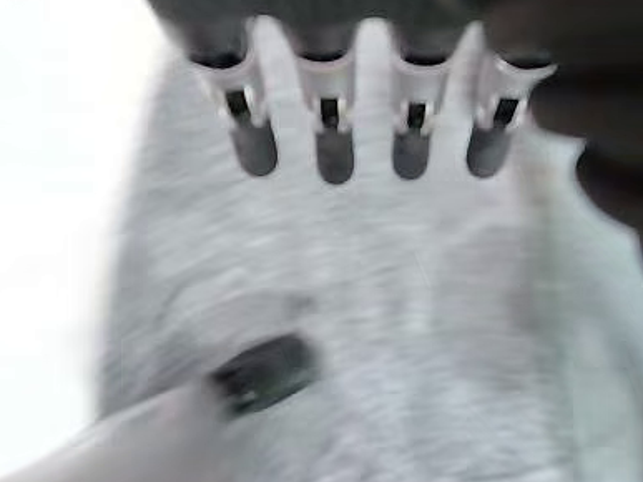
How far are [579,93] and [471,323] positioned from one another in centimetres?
62.0

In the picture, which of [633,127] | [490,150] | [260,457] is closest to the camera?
[633,127]

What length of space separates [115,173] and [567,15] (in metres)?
0.671

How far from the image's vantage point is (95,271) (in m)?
0.643

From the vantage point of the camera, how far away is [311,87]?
120 millimetres

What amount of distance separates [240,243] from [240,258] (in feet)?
0.061

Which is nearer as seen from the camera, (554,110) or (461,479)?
(554,110)

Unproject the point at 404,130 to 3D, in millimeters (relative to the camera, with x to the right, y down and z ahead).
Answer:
(21, -28, 133)

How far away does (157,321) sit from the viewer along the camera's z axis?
24.96 inches

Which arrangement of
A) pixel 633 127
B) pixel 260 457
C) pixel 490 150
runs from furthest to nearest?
pixel 260 457 > pixel 490 150 > pixel 633 127

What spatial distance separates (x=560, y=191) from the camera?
0.700m

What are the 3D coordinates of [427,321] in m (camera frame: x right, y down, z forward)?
(0.137, 0.103, 0.650)

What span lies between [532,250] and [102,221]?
545 mm

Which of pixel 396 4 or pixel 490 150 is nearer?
pixel 396 4

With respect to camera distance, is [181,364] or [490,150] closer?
[490,150]

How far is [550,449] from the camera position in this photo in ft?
2.065

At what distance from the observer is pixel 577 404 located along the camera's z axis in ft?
2.113

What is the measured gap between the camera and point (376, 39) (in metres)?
0.720

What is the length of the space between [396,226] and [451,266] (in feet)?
0.292

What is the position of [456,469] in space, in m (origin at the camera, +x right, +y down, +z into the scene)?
(0.168, 0.285, 0.614)

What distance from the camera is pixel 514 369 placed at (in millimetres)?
647

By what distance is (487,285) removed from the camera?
66.7cm

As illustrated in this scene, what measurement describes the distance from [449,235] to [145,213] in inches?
14.96
